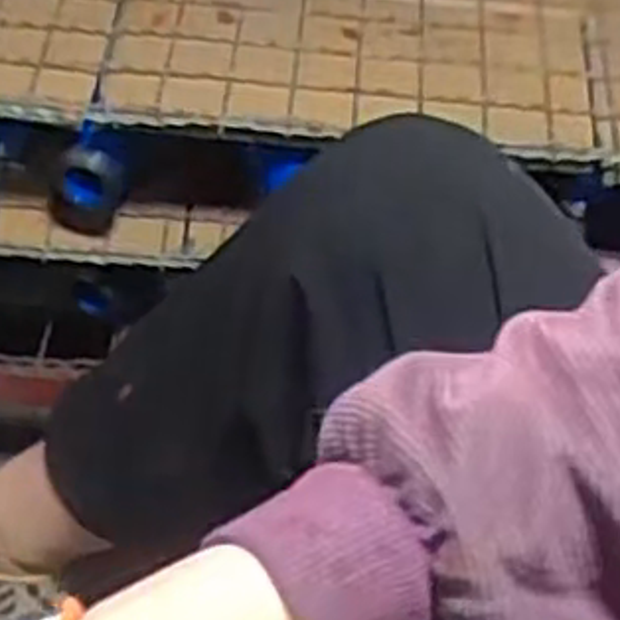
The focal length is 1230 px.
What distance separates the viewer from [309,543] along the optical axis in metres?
0.297

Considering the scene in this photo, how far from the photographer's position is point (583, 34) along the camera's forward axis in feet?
2.390

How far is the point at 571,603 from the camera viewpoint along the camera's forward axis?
331 mm

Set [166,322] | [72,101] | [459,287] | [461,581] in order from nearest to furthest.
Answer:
1. [461,581]
2. [459,287]
3. [166,322]
4. [72,101]

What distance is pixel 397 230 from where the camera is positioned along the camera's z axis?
48.9 cm

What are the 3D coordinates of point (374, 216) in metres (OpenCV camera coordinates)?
(0.025, -0.036, 0.490)

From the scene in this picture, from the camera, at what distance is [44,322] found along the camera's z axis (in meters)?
0.832

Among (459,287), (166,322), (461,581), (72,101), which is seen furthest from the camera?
(72,101)

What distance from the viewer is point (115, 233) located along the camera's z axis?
2.391ft

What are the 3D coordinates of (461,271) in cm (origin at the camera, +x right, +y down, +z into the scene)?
(5.9, -1.5, 48.7)

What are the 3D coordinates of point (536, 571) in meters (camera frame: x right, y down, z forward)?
(0.059, 0.068, 0.319)

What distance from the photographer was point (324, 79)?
0.681 m

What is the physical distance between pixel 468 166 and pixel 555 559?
0.679 ft

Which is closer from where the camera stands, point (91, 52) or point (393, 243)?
point (393, 243)

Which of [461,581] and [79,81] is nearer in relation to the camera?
[461,581]

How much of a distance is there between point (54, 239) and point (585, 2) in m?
0.339

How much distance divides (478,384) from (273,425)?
0.206 m

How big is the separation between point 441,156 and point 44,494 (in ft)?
1.078

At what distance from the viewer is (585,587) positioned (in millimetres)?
331

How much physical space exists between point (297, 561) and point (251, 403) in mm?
232

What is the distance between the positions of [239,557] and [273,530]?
0.037 ft

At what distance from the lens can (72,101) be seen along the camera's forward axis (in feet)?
2.152

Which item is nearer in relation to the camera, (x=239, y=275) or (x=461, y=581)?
(x=461, y=581)
